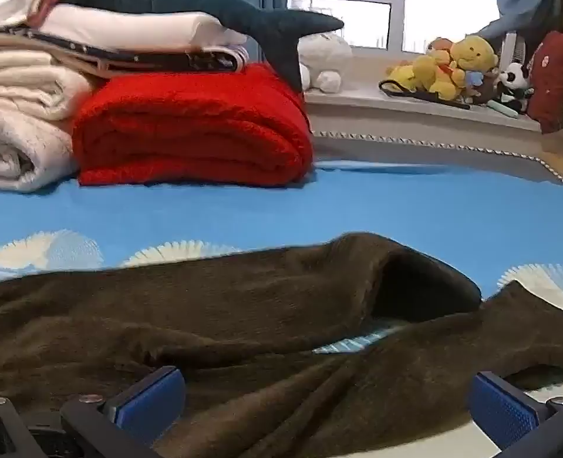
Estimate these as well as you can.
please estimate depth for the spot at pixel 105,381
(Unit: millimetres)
around 422 millimetres
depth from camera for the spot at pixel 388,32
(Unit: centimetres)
around 208.9 centimetres
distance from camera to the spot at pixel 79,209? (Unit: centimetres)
around 88.9 centimetres
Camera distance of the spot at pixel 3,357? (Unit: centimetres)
around 44.2 centimetres
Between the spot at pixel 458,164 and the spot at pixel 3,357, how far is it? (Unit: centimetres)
around 121.1 centimetres
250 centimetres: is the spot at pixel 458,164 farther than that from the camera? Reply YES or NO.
NO
